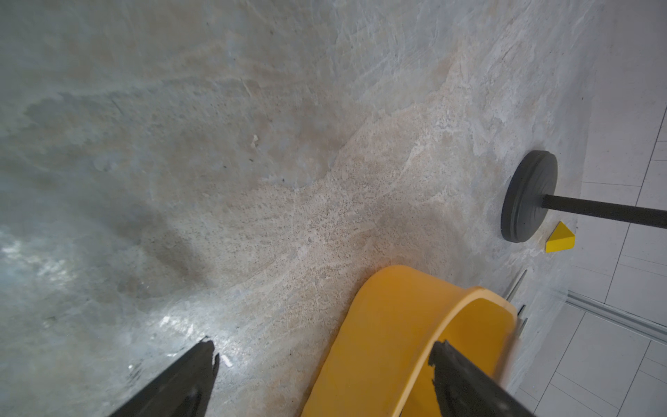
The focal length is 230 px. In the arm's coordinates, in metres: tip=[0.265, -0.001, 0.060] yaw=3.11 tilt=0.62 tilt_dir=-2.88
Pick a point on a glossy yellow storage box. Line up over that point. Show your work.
Glossy yellow storage box: pixel (408, 310)
Where the gripper would land: (277, 289)
Gap right in the image ≈ 0.061 m
Gap up in the image ≈ -0.013 m
Image right, in the arm's axes = (cos(yaw), sin(yaw)) = (cos(3.11), sin(3.11)) = (-1.000, 0.032)
Image up, in the arm's axes = (-sin(yaw), cos(yaw)) = (-0.032, -1.000)
Move = gap right × image right + gap up × image up = 0.061 × (-1.000, 0.032) + (-0.013) × (-0.032, -1.000) = (-0.061, 0.015) m
Goal = tip + move = (0.265, -0.001) + (-0.061, 0.015) = (0.204, 0.014) m
Distance to move = √((-0.061)² + 0.015²) = 0.063 m
Lined up to begin with (within 0.02 m)? 0.063 ≥ 0.02, so no
